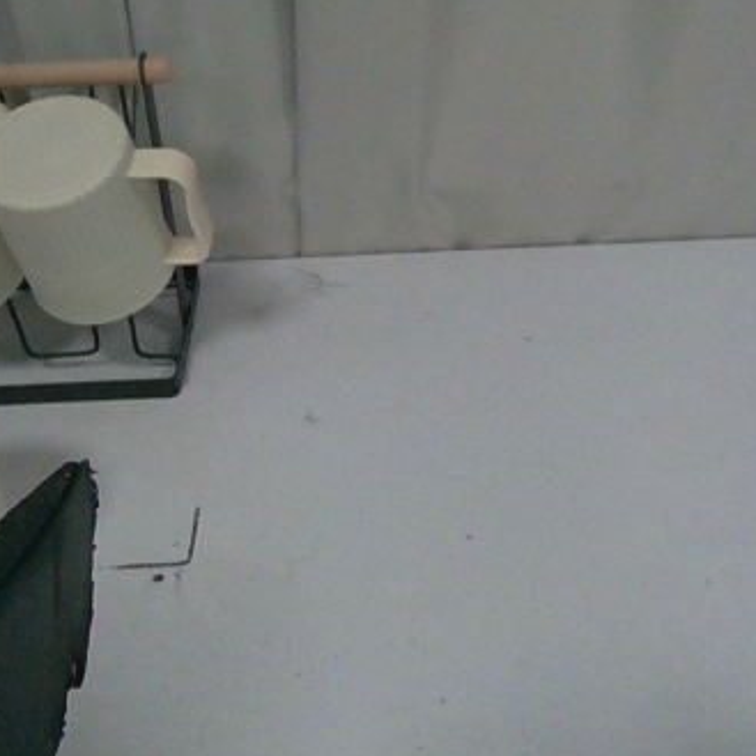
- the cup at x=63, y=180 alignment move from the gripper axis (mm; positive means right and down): [-146, 110]
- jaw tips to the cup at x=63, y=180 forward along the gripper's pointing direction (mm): 310
